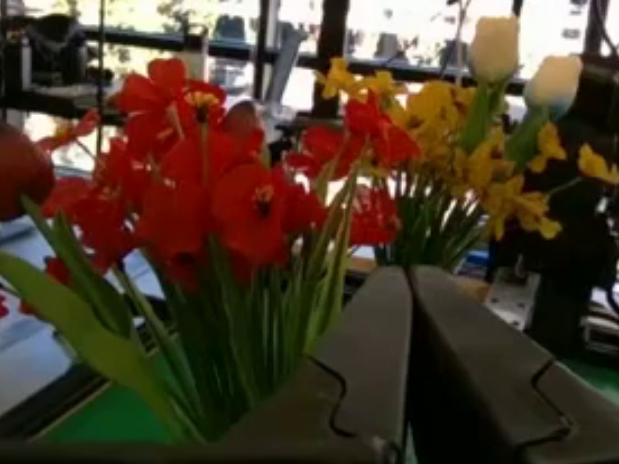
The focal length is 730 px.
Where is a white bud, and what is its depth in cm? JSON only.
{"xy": [496, 34], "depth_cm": 46.7}
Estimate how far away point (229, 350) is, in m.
0.29
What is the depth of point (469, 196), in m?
0.47
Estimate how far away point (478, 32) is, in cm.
47.4
